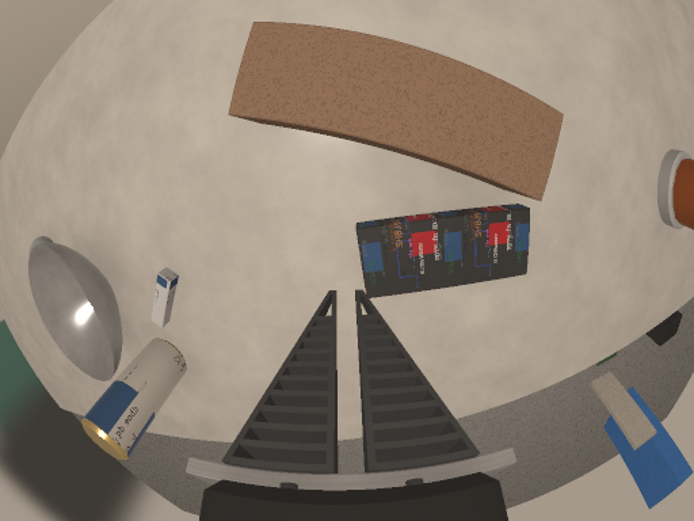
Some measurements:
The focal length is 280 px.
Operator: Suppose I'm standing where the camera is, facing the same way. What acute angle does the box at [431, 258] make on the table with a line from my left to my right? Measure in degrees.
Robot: 9 deg
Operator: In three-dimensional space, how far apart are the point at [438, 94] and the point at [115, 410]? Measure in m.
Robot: 0.32 m
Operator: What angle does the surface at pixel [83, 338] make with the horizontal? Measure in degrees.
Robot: 50 deg
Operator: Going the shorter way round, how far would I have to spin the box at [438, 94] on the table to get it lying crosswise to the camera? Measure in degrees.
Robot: 14 deg
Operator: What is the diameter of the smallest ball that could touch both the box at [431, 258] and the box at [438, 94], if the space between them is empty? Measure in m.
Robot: 0.01 m
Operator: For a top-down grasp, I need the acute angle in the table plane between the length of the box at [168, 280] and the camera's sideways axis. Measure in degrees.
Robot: 61 deg
